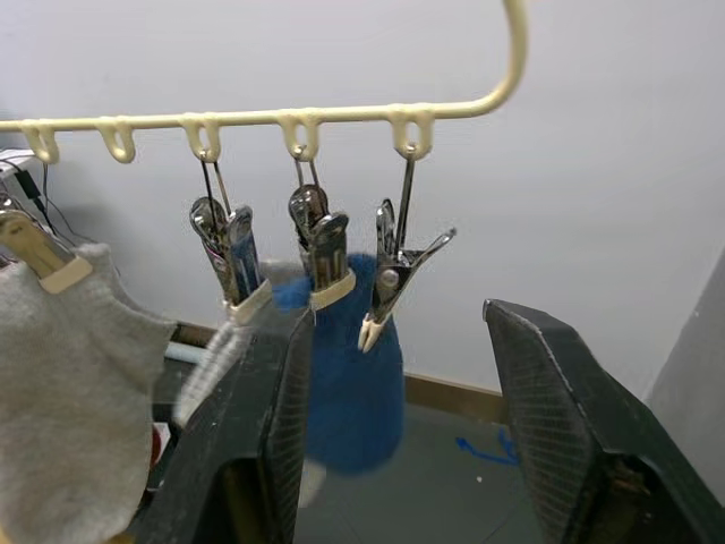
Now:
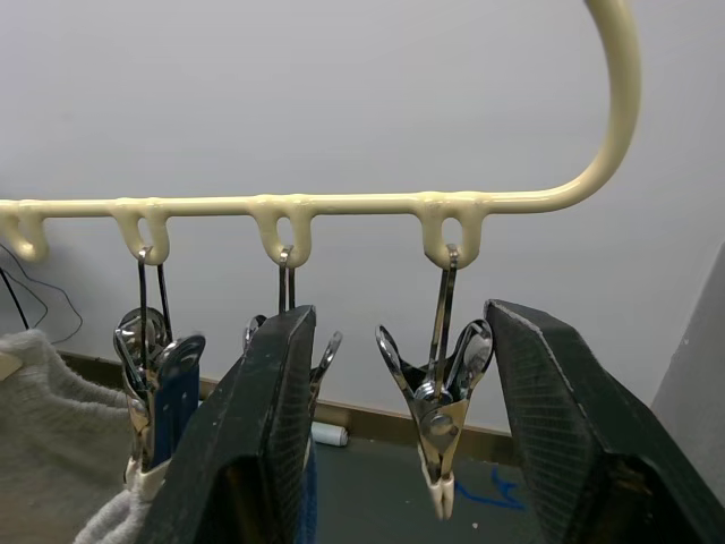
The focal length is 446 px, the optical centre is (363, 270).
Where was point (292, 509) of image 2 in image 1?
on the gripper
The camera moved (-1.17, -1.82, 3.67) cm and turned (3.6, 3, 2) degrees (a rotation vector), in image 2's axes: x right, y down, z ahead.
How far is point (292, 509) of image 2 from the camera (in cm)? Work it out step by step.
Match in image 1: it moves with the camera, so can't triangulate
Depth by eye ≈ 7.1 cm
